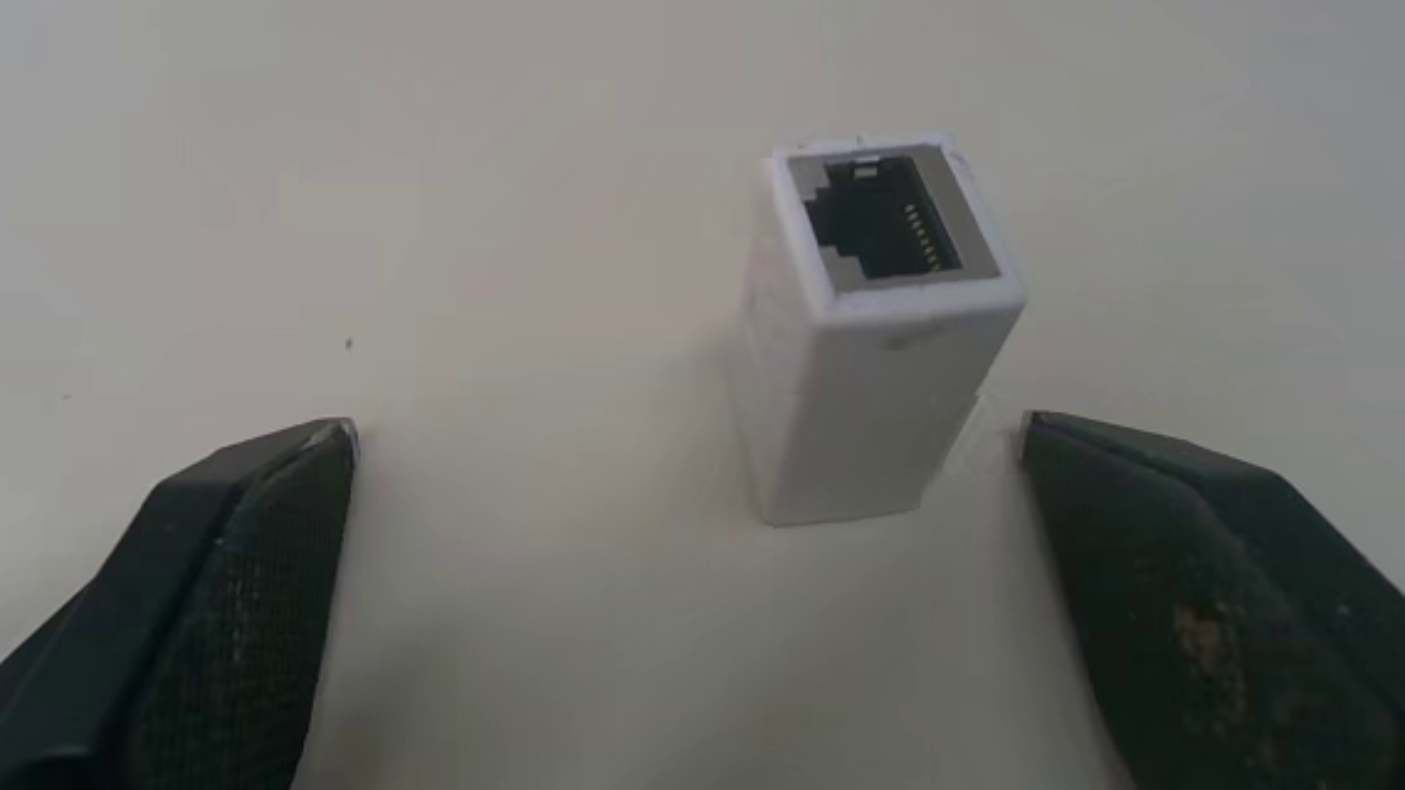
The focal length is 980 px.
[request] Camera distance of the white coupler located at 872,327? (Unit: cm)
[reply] 8.0 centimetres
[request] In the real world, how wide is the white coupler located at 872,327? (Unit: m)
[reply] 0.026 metres
